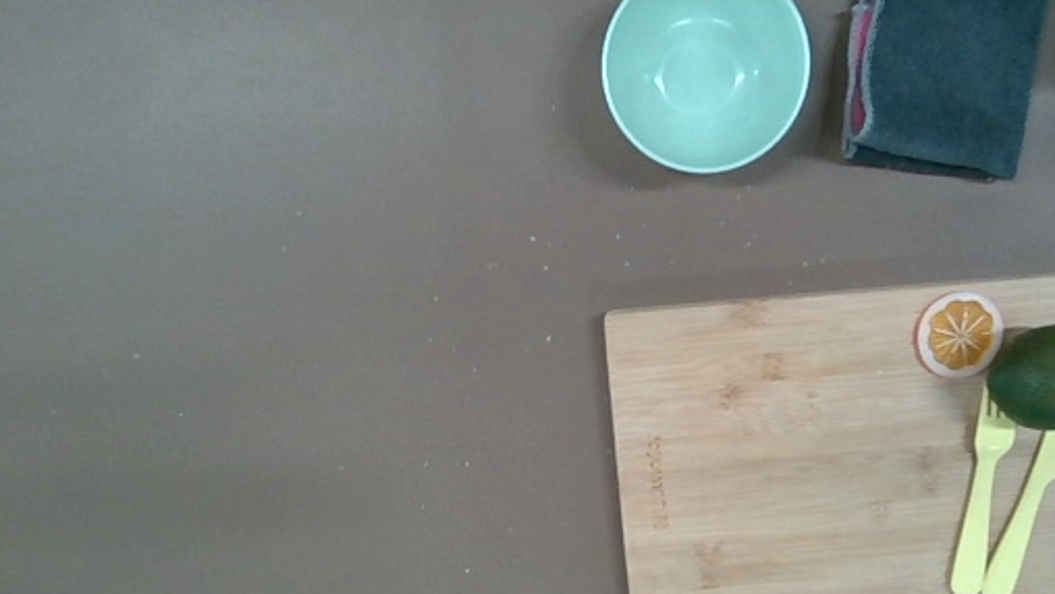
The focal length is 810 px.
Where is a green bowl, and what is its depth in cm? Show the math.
Location: (705, 50)
Edge pixels: (603, 65), (808, 65)
Span in pixels = 808 - 603 = 205 px
Real span ≈ 11.8 cm
Depth = focal length × real span / span in pixels = 810 × 11.8 / 205 = 46.6 cm
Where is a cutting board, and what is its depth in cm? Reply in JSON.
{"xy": [794, 455], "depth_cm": 54.9}
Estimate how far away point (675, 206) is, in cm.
53.1
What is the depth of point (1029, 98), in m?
0.499
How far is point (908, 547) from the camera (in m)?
0.563
